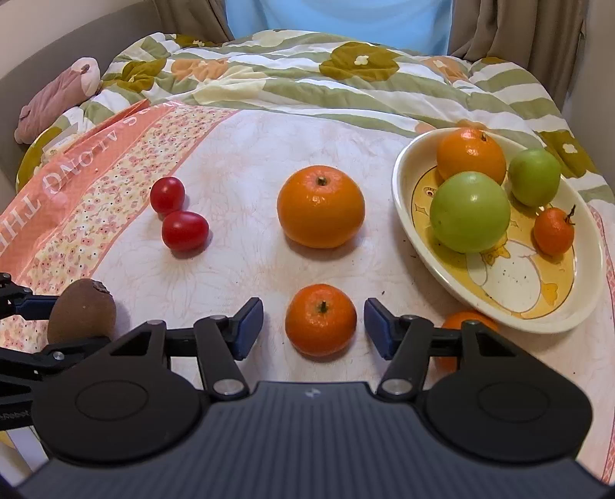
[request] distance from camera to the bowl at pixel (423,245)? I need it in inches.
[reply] Estimated at 6.0 in.
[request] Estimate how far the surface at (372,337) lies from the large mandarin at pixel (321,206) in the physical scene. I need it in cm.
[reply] Estimated: 8.2 cm.
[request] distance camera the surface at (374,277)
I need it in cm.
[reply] I'd say 18.0 cm.
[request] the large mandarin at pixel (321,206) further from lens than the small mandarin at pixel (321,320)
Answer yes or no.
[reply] Yes.
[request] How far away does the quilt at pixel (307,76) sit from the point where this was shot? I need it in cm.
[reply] It's 76.5 cm away.
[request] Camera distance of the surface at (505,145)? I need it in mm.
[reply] It's roughly 222 mm from the lens.
